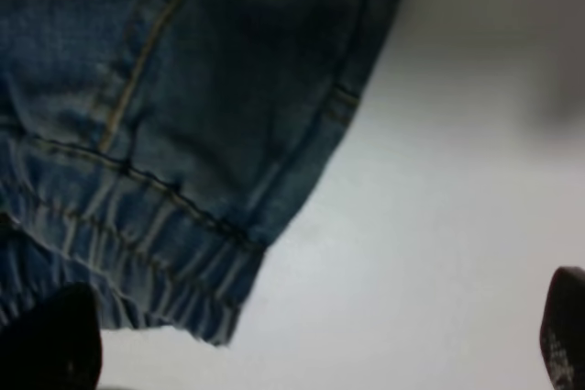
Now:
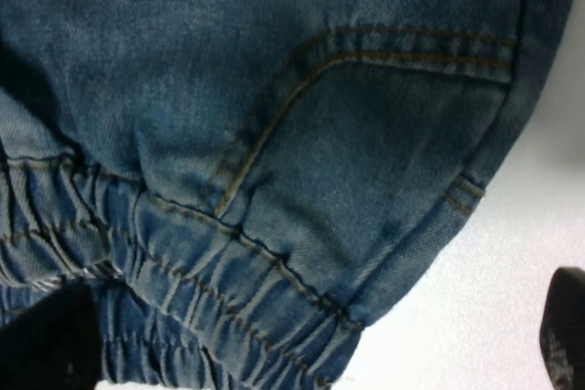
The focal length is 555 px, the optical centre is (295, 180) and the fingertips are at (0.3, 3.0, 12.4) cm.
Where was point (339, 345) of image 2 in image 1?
[242, 266]
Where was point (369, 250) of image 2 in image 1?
[257, 171]
